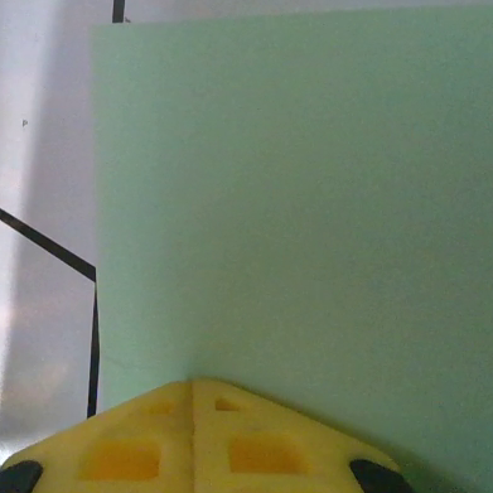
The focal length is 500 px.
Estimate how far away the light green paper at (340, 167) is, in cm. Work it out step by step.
Actual size: about 5.8 cm
Opposite edges: (339, 13), (343, 427)
Size in the image = sqrt((343 - 339)^2 + (427 - 13)^2) = 414 px
Distance = focal length * actual size / size in the image = 500 * 5.8 / 414 = 7.0 cm
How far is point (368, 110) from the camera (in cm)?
6.2
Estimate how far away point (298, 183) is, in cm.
7.0
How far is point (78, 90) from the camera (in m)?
0.118
